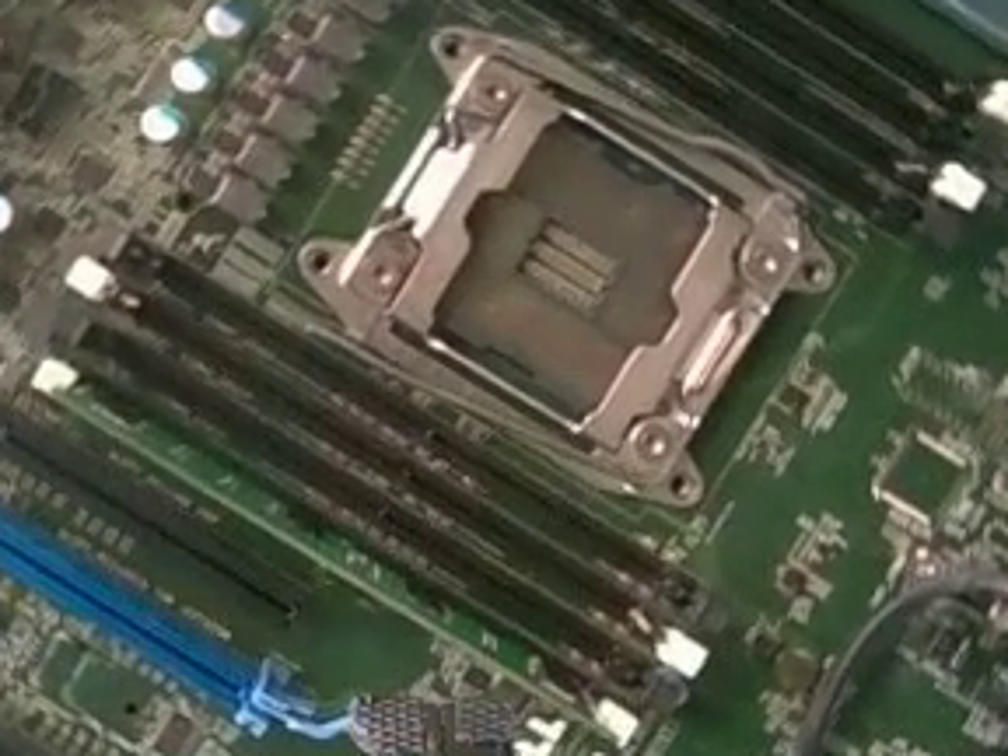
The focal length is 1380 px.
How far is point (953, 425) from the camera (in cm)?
30.7
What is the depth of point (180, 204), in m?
0.307
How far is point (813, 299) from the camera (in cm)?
30.7
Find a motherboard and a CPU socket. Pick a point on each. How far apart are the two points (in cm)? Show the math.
Motherboard: pixel (446, 264), depth ≈ 29.8 cm
CPU socket: pixel (575, 271), depth ≈ 30.5 cm
Difference in the image plane ≈ 2.9 cm
Depth difference = 30.5 - 29.8 = 0.7 cm
Total distance = sqrt(difference in the image plane^2 + depth difference^2) = sqrt(2.9^2 + 0.7^2) = 3.0 cm
